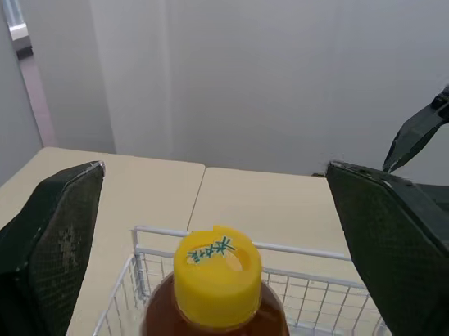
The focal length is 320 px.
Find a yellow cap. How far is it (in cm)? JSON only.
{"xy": [216, 262], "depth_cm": 9.8}
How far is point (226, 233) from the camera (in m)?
0.109
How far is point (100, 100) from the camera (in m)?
0.794
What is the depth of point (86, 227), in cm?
8.3
